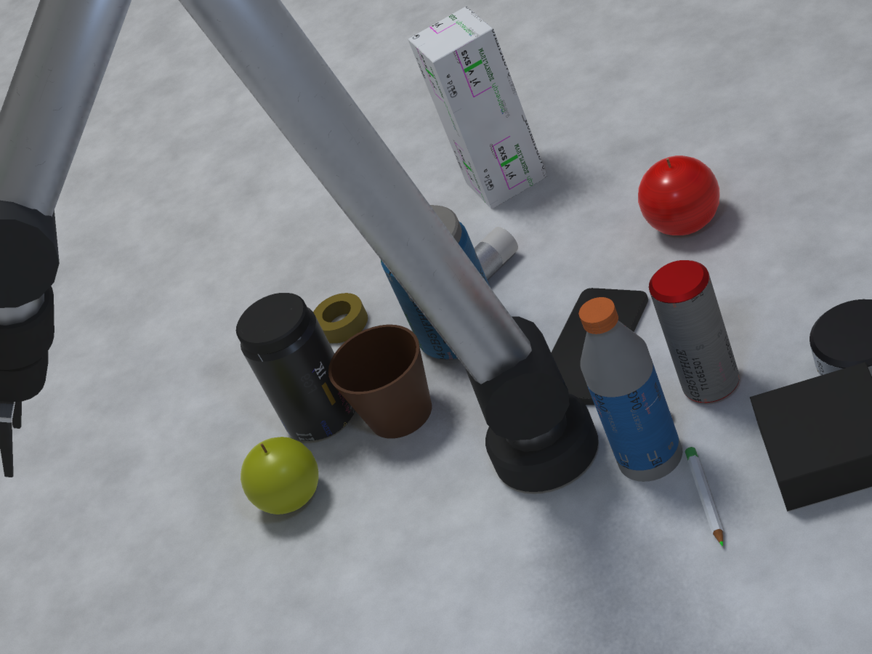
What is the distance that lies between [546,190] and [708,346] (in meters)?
0.41

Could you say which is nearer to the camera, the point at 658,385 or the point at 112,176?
the point at 658,385

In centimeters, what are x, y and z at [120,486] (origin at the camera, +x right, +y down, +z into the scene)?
(-31.8, 16.1, 172.4)

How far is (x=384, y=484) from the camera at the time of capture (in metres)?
1.60

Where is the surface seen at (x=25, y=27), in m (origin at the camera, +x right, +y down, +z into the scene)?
(-0.613, -0.447, 2.551)

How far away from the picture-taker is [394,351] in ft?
5.44

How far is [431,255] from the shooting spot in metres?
1.36

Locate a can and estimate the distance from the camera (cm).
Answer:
(694, 330), 147.8 cm

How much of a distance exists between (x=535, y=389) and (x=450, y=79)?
427 mm

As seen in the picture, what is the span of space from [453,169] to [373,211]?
0.61 meters

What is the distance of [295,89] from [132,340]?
71.5 centimetres

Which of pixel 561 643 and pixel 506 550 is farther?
pixel 506 550

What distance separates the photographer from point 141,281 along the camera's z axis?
1.97 metres

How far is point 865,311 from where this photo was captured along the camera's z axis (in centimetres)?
151.1

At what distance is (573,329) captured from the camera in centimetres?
165.9

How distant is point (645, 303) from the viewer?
1.66m

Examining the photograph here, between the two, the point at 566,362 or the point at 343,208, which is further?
the point at 566,362

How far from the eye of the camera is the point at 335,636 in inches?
58.54
